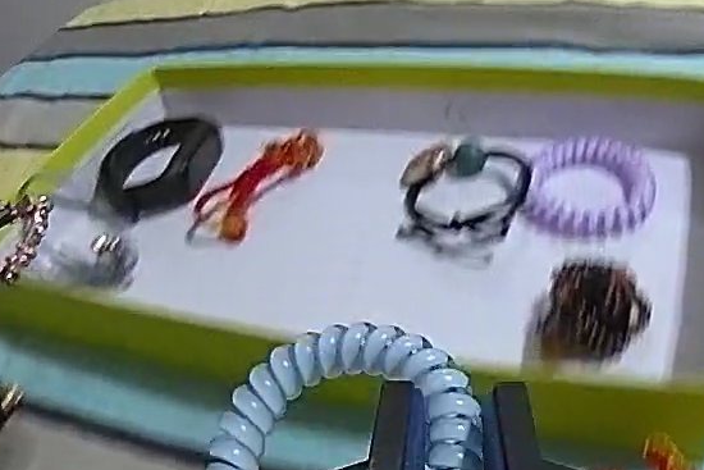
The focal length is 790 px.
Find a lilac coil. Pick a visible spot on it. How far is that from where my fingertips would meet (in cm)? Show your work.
Where the fingertips would meet: pixel (450, 426), depth ≈ 12.9 cm
Lilac coil: pixel (625, 162), depth ≈ 29.9 cm
Ahead = object depth − fingertip depth = 29.9 − 12.9 = 17.0 cm
Right of the fingertips ≈ 6.9 cm
Down from the fingertips ≈ -5.5 cm
Distance = √(ahead² + right² + down²) = √(17.0² + 6.9² + (-5.5)²) = 19.2 cm
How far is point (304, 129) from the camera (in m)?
0.362
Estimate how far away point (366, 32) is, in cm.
43.6
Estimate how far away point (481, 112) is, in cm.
33.2
